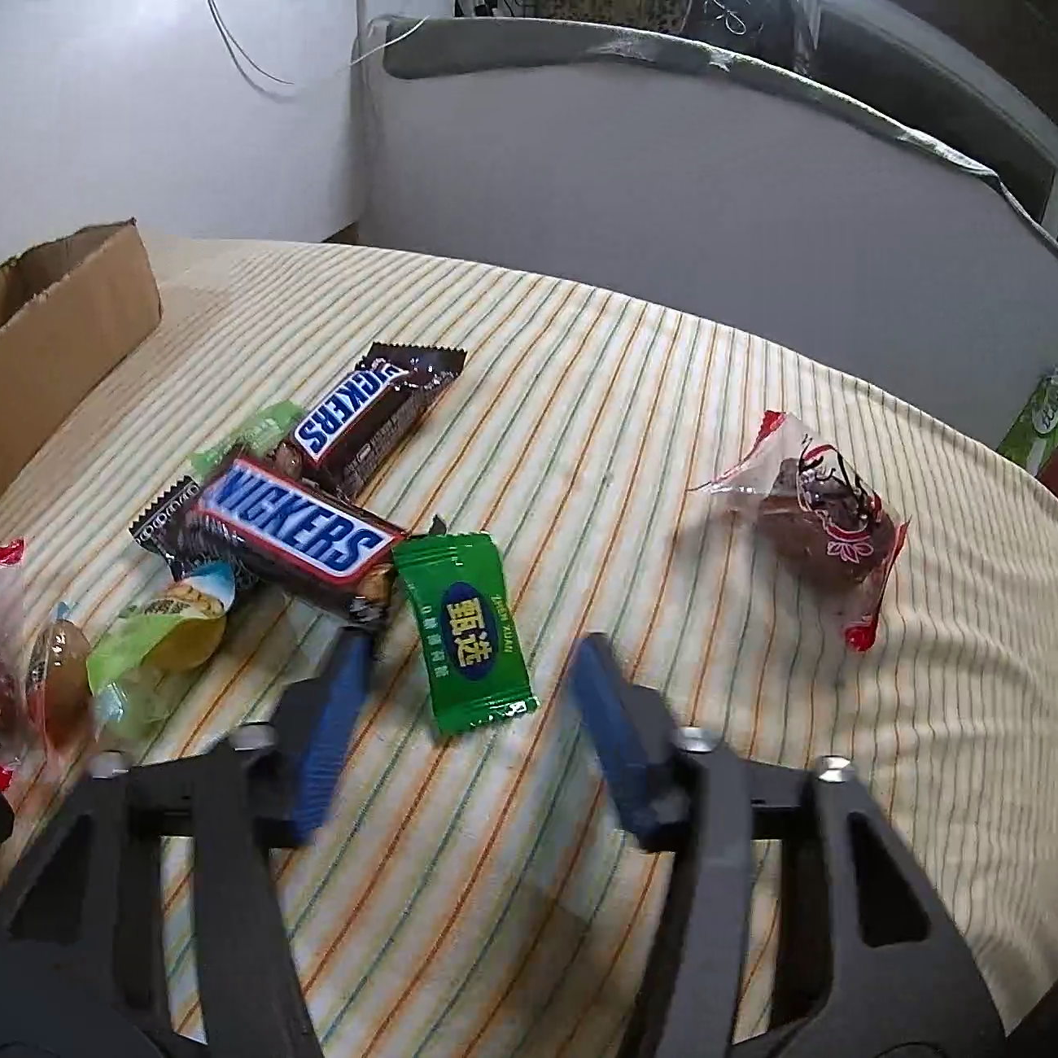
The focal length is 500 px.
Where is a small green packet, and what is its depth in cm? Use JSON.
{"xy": [452, 578], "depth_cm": 11.5}
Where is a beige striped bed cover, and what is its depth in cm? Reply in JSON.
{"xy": [470, 905], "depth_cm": 8.2}
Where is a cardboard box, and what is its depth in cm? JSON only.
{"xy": [90, 277], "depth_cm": 16.6}
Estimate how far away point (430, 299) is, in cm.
22.3
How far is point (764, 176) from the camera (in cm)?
40.7
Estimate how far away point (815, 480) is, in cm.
11.8
